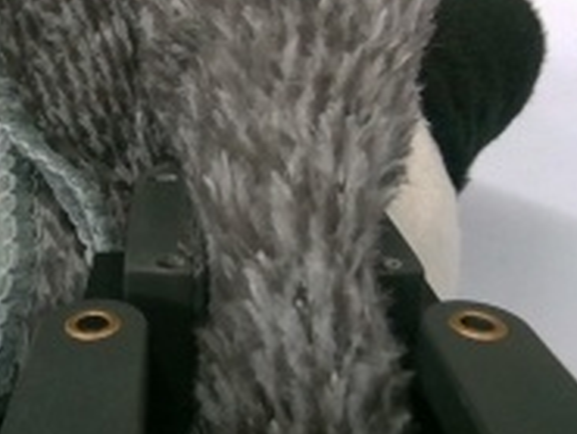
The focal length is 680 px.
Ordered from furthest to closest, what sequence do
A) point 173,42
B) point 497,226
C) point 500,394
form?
point 497,226
point 173,42
point 500,394

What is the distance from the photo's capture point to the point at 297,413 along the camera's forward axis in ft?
0.23

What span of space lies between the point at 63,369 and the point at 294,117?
0.04 m

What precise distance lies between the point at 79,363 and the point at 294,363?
2.2 centimetres

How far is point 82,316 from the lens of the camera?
0.239 ft

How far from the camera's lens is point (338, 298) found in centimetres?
7.5

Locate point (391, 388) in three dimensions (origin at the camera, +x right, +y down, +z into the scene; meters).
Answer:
(0.010, 0.018, 0.074)

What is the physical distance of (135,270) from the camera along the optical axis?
0.256ft

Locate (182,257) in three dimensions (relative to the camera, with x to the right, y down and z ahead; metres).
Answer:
(-0.013, 0.005, 0.081)

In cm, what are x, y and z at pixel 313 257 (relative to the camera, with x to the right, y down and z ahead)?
(0.2, 0.4, 7.6)

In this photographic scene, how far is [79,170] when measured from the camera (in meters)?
0.10

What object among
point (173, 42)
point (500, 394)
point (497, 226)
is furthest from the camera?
point (497, 226)

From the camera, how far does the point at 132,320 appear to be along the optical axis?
0.238 ft

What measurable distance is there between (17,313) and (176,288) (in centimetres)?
4.4

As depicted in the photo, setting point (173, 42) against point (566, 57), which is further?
point (566, 57)

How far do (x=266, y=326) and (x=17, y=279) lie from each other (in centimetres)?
5.5

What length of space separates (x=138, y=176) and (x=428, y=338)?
0.158 ft

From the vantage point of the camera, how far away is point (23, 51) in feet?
0.31

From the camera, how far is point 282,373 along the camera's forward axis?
0.238 feet

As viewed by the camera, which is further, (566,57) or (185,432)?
(566,57)

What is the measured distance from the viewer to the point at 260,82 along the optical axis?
0.08m

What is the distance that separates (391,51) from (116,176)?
4.5 centimetres
